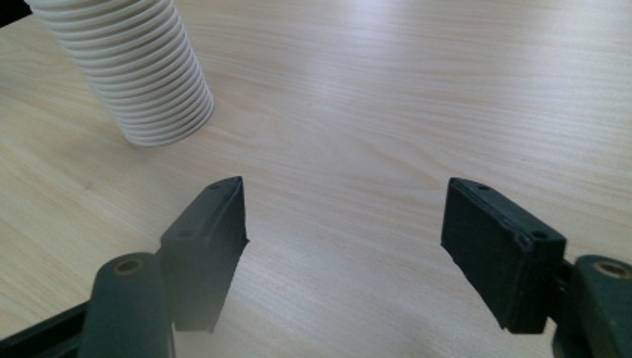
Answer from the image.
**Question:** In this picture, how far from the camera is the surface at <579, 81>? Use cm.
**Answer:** approx. 22.3 cm

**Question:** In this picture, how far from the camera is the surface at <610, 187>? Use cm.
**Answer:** approx. 16.6 cm

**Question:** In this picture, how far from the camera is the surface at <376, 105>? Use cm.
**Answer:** approx. 23.3 cm

